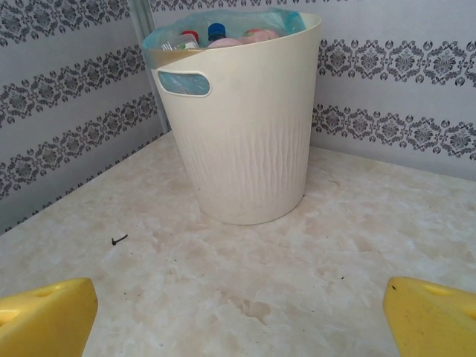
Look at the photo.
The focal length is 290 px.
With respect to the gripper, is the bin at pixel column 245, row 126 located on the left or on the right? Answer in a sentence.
Relative to the end effector, the bin at pixel column 245, row 126 falls on the right.
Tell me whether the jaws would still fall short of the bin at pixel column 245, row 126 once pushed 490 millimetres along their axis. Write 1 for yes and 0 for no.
0
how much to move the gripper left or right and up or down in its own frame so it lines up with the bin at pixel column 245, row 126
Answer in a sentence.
The sideways and vertical offset from the gripper's axis to the bin at pixel column 245, row 126 is 11 millimetres right and 32 millimetres down.
